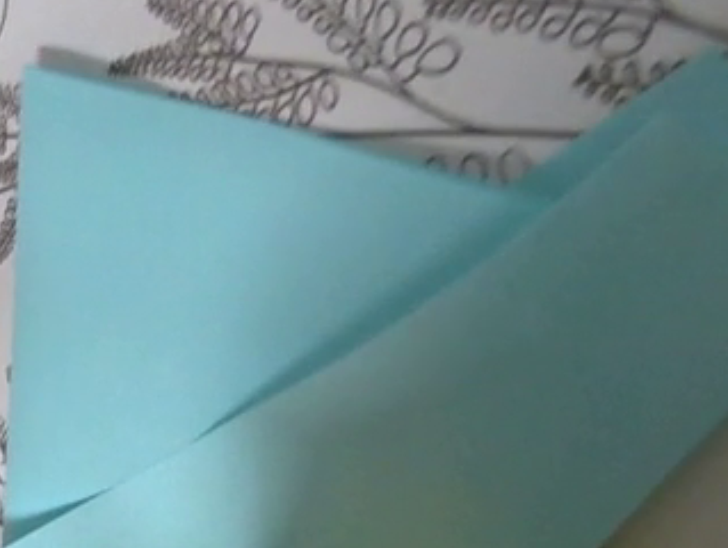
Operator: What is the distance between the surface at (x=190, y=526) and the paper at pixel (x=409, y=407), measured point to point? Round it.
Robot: about 3 cm
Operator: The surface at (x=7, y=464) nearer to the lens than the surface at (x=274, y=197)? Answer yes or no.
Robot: no
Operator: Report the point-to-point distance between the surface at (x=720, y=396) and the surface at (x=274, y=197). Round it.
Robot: about 4 cm
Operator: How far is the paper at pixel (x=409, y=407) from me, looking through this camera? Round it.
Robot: about 8 cm
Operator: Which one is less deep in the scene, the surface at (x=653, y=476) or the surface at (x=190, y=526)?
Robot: the surface at (x=653, y=476)
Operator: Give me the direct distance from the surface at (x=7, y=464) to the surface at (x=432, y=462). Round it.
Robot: about 6 cm
